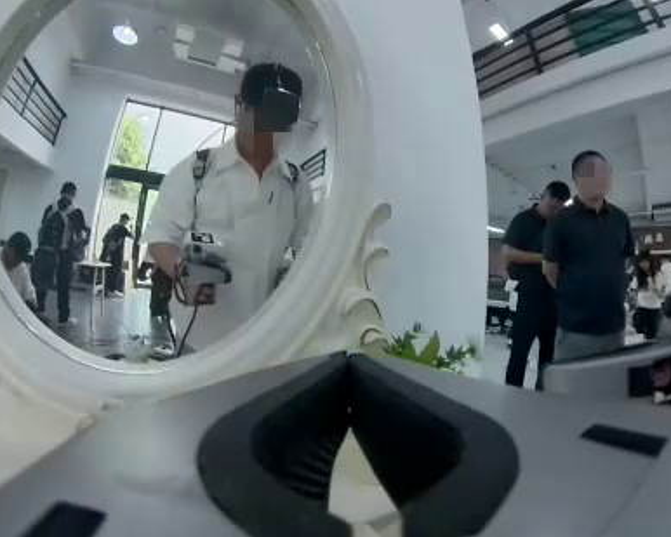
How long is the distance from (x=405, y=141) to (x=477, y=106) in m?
0.385

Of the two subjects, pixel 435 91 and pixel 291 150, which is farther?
pixel 435 91

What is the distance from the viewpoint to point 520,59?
200.2 centimetres

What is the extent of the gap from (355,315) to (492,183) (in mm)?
4596

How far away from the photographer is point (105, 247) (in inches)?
9.59

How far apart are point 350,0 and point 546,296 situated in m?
2.132

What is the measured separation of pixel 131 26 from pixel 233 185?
0.910 feet

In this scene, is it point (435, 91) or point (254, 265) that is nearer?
point (254, 265)

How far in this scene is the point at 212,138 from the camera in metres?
0.294

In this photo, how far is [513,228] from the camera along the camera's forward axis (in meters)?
1.848

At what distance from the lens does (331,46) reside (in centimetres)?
30.2

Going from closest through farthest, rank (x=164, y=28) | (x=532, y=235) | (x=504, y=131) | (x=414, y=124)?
1. (x=164, y=28)
2. (x=414, y=124)
3. (x=532, y=235)
4. (x=504, y=131)

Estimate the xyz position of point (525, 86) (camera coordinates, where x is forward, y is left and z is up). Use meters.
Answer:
(1.850, -1.922, 1.755)

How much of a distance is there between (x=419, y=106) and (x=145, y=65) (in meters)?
0.477

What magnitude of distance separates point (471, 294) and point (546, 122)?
2512 mm

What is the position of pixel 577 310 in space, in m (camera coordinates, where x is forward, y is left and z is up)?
(1.034, -1.195, -0.258)

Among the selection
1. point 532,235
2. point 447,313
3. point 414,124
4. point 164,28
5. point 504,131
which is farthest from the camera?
point 504,131

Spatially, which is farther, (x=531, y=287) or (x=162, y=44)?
(x=531, y=287)

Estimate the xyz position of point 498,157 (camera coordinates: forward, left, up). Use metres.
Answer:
(2.952, -2.199, 1.435)

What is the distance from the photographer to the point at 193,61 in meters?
0.264

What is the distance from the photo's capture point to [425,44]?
456mm

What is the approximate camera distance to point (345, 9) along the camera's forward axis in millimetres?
332

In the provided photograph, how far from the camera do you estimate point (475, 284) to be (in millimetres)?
565
